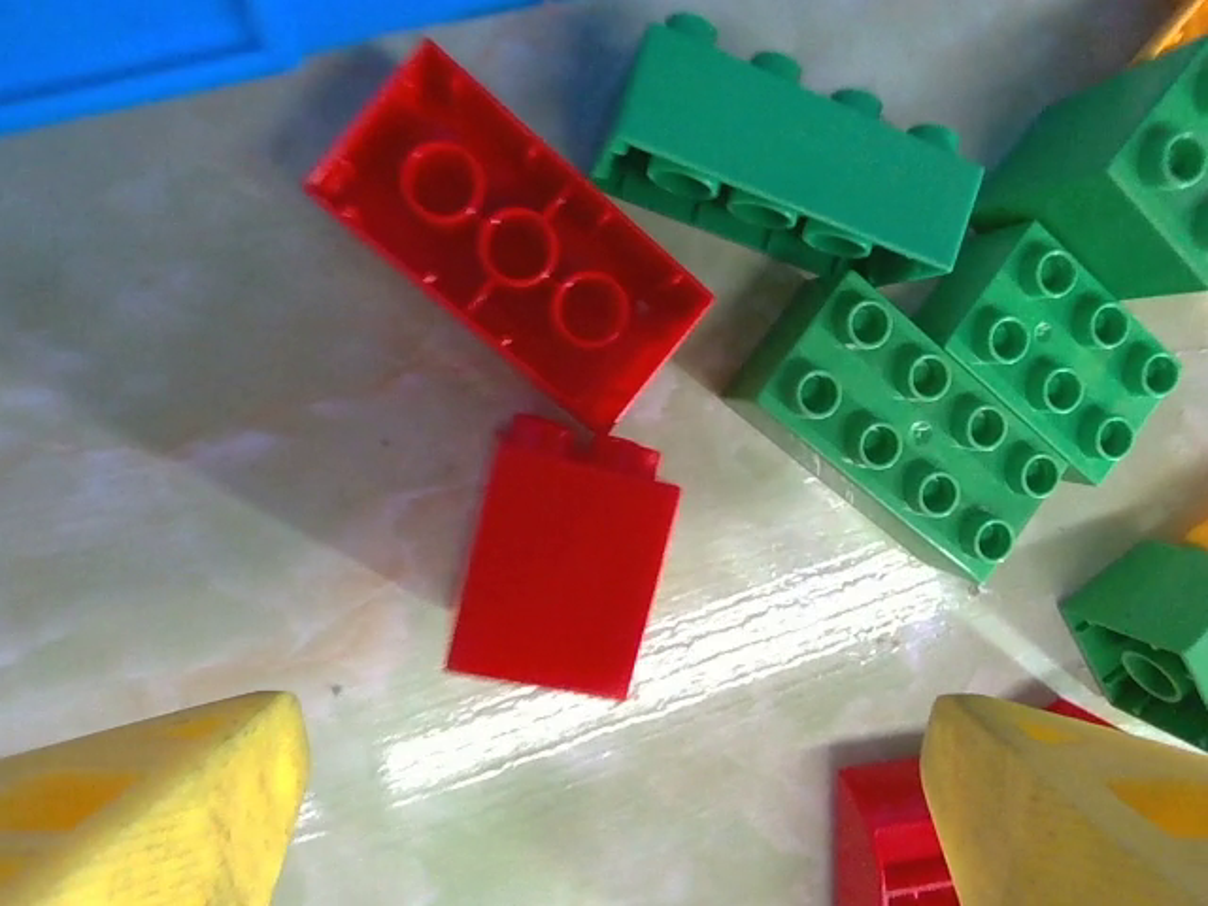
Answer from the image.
Query: I need the upturned red brick near 510,231 at the studs-up green brick near 916,425. Do I move it left or right in the picture?
A) right
B) left
Result: A) right
Query: In terms of the image's left and right, which way does the long green brick near 789,151 go to reach the smaller red block near 563,555?
A) right
B) left
Result: B) left
Query: To land on the long green brick near 789,151, should the smaller red block near 563,555 move up or down on screen?
A) up
B) down
Result: A) up
Query: If someone slid the smaller red block near 563,555 over to the upturned red brick near 510,231, would it travel up or down in the frame?
A) down
B) up
Result: B) up
